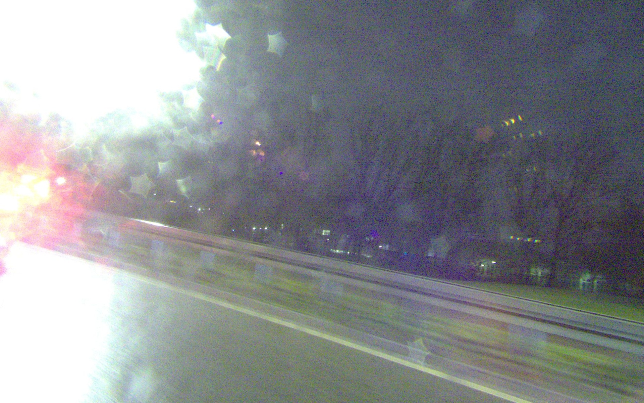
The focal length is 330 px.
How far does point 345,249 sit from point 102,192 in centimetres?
3306

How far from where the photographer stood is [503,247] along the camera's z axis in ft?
152

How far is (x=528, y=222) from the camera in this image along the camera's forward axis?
4574 cm

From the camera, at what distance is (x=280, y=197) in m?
49.6

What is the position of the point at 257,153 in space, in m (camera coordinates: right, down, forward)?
(-8.92, -7.40, 44.97)

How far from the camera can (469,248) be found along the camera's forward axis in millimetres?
46003

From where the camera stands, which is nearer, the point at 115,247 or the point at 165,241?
the point at 165,241

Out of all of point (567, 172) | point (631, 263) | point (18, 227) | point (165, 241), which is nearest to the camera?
point (18, 227)

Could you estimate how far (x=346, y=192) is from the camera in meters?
45.2

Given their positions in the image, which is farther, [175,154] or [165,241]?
[175,154]

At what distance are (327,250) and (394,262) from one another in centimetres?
1006

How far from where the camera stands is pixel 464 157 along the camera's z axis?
72.6 meters

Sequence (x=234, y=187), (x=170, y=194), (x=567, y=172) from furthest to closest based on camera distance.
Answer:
(x=567, y=172)
(x=234, y=187)
(x=170, y=194)

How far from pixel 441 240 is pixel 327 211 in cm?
1586

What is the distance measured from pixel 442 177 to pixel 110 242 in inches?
1668

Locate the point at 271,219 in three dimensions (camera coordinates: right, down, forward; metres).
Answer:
(-7.77, 1.30, 49.01)

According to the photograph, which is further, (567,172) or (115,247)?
(567,172)

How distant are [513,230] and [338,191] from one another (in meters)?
24.2

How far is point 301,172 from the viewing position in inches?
2413

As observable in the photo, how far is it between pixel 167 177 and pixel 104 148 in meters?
6.32

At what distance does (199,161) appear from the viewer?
5757 centimetres

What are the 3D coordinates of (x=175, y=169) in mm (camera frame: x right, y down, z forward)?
(-19950, -5294, 44796)

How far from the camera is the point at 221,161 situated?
44.3 m
